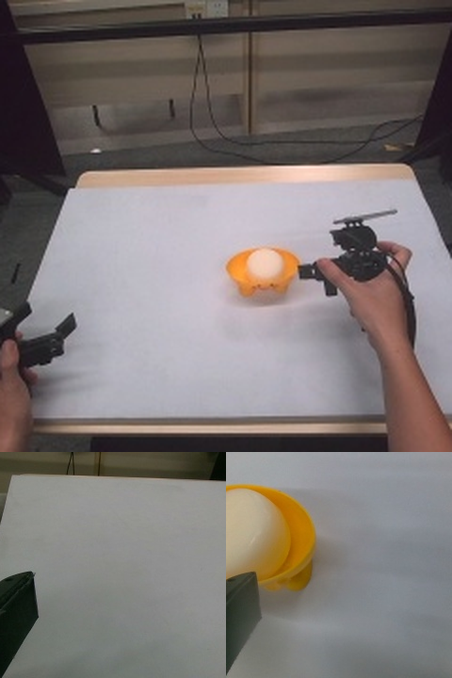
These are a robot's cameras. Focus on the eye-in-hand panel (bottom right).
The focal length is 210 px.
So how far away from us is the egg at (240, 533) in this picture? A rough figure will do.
129 mm
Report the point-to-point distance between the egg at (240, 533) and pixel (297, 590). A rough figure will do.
69 mm
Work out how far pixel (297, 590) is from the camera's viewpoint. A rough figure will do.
176 mm
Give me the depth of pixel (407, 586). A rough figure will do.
156 mm
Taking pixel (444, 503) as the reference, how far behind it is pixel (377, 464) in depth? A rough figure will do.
27 mm
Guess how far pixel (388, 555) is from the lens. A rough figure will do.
167 mm
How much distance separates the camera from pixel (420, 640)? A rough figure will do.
144 mm
